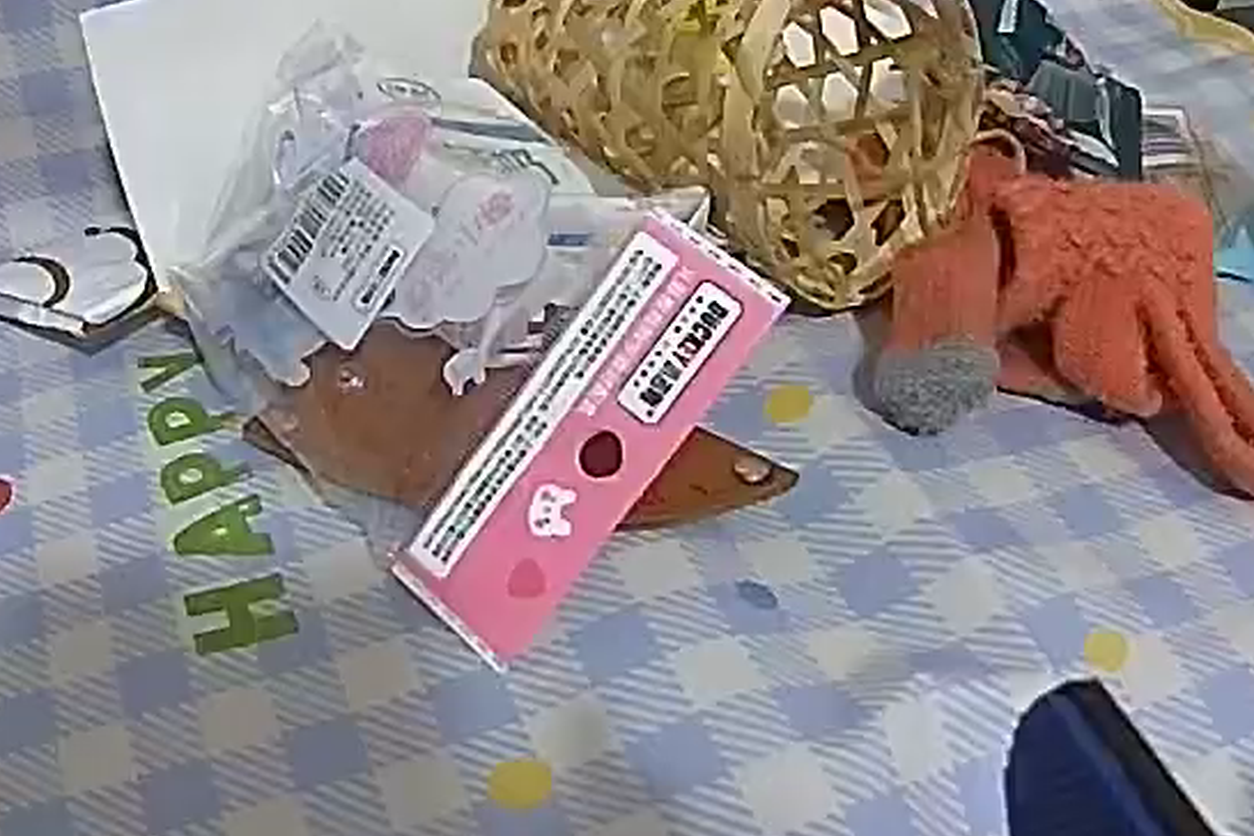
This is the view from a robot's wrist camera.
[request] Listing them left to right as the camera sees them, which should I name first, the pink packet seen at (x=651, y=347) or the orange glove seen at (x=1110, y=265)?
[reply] the pink packet
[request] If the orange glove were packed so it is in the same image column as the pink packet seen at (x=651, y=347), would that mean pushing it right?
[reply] no
